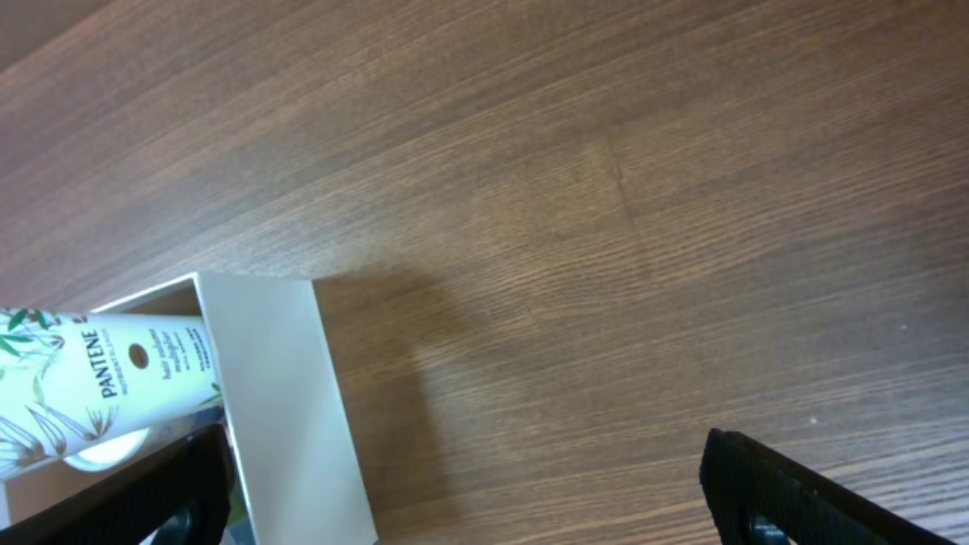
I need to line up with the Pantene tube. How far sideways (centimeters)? left by 15.7
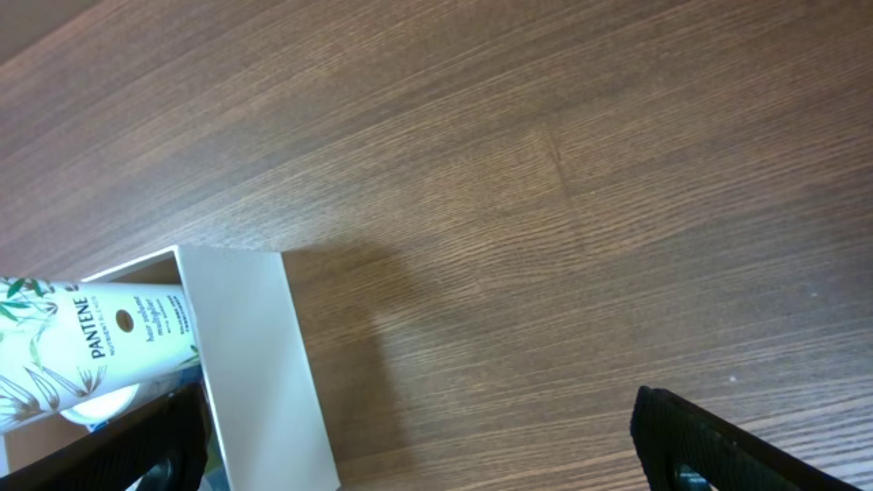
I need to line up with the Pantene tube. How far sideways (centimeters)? left by 15.8
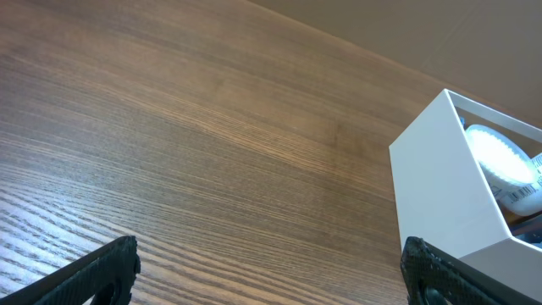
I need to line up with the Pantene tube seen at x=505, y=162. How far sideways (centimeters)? right by 24.4
